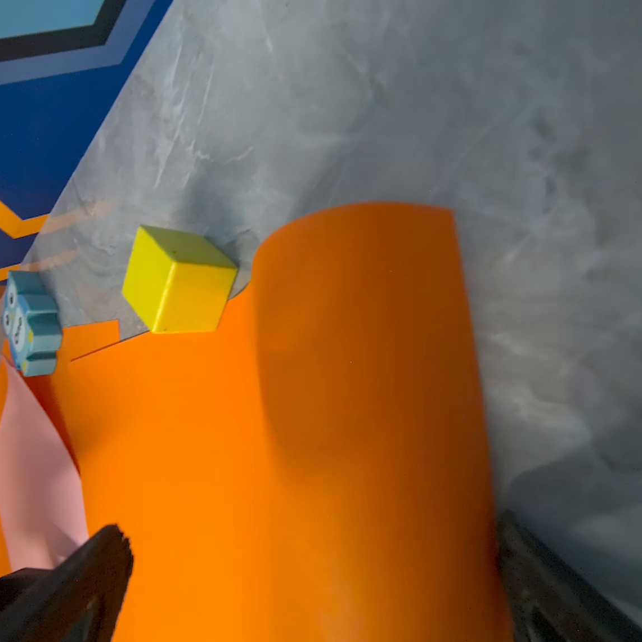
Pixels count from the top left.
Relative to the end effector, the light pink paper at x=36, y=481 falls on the left.
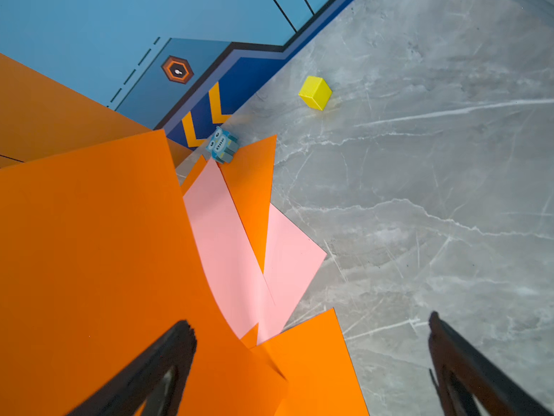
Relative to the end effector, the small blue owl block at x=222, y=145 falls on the left.
